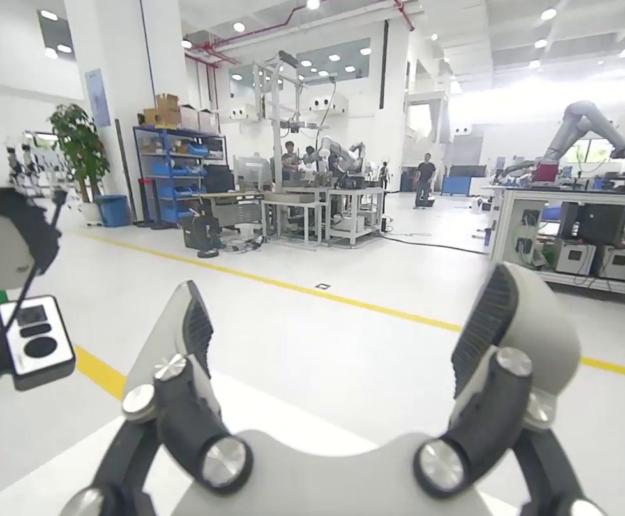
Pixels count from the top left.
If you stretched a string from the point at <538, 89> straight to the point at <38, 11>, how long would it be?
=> ~447.2 inches
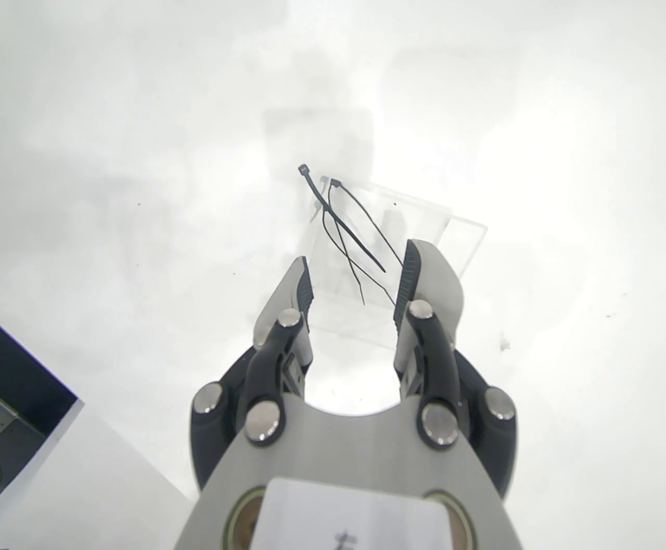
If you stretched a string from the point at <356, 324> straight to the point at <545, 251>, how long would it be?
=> ~5.9 inches
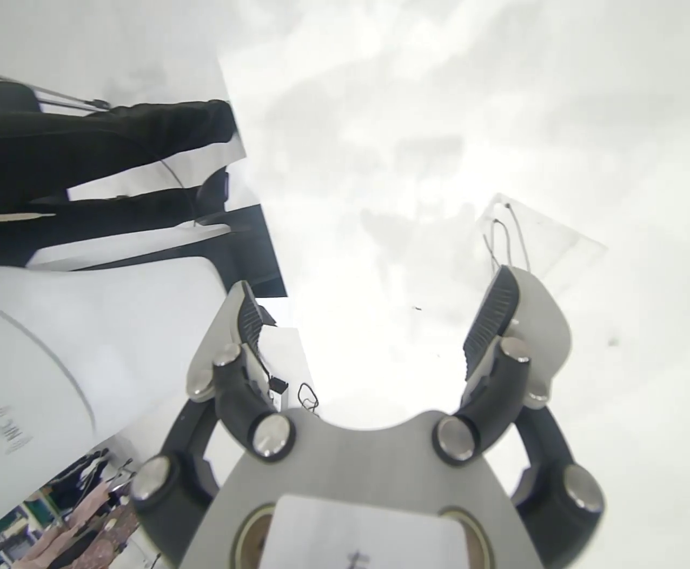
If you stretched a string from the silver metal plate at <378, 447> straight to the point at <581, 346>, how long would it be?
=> ~12.4 inches
